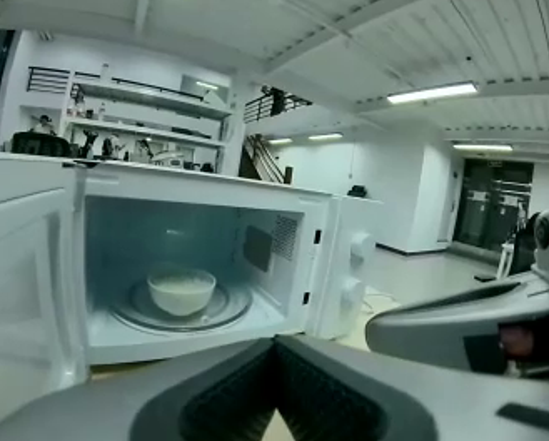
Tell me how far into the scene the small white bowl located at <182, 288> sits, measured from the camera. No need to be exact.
Roughly 1 foot

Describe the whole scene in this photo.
A white microwave stands with its door open, and a pale bowl sits on the round turntable inside. Behind it is a bright, white-walled indoor space with cluttered shelves, ceiling lights and a staircase railing. Parts of a gripper show along the bottom of the view.

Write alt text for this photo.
A gripper's view of an open white microwave with a bowl inside, in a large white room.

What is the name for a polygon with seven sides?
A heptagon

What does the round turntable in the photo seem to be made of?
Glass

